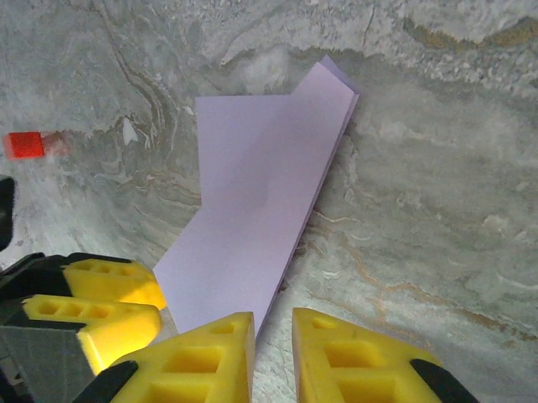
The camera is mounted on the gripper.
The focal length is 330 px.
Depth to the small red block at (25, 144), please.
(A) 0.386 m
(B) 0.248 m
(A) 0.386 m
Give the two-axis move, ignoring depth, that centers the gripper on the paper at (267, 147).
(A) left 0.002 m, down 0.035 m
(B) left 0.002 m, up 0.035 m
(B) left 0.002 m, up 0.035 m
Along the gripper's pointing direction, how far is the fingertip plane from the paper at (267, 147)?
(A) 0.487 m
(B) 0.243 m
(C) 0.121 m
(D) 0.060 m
(D) 0.060 m
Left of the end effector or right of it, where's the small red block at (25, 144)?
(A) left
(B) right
(A) left
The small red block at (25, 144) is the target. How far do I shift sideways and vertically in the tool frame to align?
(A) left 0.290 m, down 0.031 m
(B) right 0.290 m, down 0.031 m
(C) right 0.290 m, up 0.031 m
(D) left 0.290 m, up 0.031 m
(A) left 0.290 m, down 0.031 m
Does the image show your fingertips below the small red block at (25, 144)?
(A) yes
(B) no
(A) yes
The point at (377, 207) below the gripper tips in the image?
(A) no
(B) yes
(A) no
